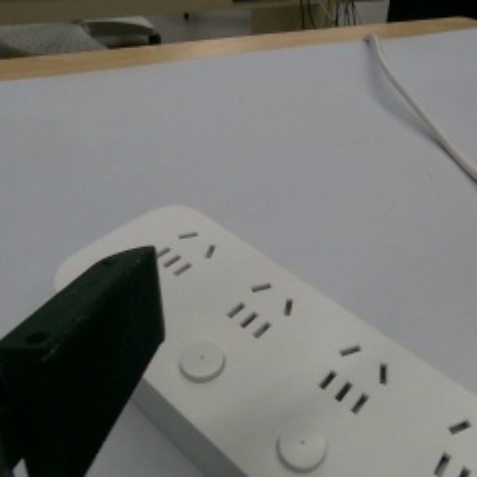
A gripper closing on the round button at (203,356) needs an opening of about 1.4cm.
